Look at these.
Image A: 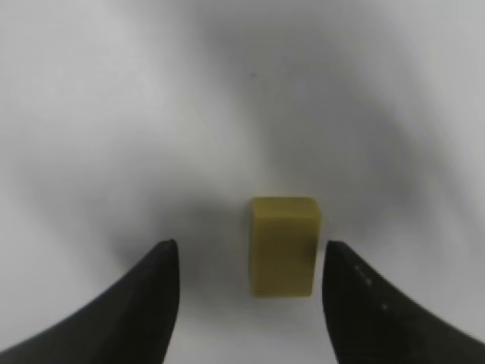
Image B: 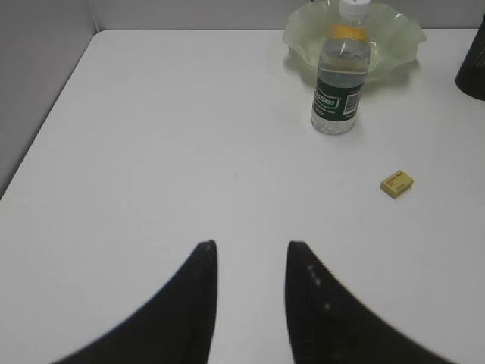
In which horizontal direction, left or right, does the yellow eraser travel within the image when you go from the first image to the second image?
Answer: Right.
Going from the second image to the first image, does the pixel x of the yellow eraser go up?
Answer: No.
